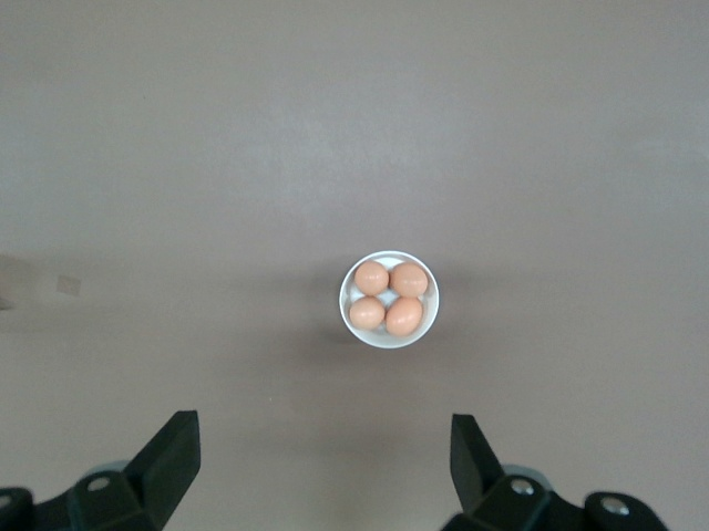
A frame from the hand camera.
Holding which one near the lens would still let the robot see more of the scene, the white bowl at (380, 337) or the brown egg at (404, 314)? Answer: The brown egg
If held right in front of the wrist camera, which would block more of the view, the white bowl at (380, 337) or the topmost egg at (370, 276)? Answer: The white bowl
